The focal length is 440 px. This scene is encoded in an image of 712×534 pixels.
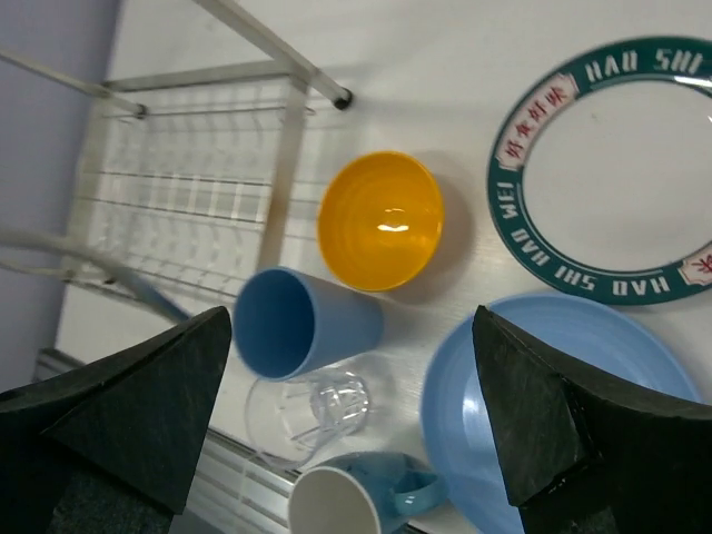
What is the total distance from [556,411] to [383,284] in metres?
0.31

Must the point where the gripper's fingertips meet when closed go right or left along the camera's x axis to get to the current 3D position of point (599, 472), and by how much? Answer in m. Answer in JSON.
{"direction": "right", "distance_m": 0.042}

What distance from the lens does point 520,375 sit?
0.10 meters

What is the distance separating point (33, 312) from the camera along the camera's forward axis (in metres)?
0.73

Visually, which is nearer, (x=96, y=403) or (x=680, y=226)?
(x=96, y=403)

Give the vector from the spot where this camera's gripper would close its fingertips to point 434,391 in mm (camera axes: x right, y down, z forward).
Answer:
(65, 90, 226)

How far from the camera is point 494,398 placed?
0.405ft

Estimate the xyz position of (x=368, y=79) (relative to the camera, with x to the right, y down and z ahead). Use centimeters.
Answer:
(0.4, -20.1, 47.1)

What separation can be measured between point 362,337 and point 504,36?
30.6 centimetres

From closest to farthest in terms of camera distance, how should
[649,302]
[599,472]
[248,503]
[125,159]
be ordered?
1. [599,472]
2. [649,302]
3. [248,503]
4. [125,159]

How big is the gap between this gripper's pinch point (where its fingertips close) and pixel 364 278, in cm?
25.7

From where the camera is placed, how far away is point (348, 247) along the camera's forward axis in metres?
0.43

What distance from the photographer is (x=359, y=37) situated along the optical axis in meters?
0.48

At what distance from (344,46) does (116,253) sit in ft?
1.49

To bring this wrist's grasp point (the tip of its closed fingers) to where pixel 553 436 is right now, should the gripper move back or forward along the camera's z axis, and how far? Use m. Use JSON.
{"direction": "back", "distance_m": 0.065}

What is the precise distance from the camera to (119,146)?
671mm

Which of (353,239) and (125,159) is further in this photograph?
(125,159)

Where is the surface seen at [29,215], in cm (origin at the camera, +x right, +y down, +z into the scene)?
(-54.8, -8.1, 70.6)

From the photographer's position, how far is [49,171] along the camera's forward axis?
0.72 meters

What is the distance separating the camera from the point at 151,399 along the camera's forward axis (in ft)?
0.31

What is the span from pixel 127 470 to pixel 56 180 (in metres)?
0.82

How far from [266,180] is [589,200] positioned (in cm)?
35.0

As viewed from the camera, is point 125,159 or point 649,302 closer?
point 649,302

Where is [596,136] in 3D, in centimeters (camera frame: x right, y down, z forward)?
(18.5, -10.3, 34.6)

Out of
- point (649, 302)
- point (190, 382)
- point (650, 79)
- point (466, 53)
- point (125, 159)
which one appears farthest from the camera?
point (125, 159)

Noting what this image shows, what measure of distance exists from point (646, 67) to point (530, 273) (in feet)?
0.58

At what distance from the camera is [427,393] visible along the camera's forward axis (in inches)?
14.68
